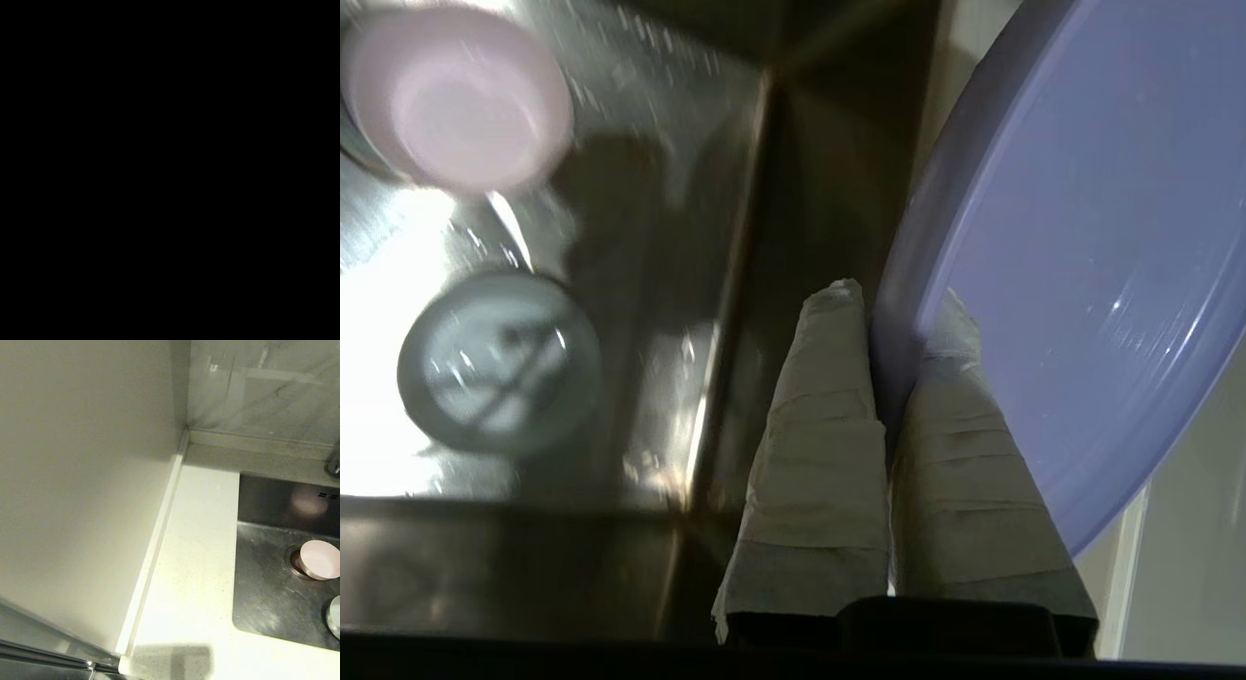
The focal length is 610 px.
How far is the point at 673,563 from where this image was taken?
1.606 ft

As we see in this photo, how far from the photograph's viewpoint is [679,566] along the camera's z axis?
1.604 feet

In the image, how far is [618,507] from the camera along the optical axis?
19.05 inches

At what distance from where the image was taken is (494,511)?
0.452 metres

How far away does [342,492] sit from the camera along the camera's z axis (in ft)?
1.370
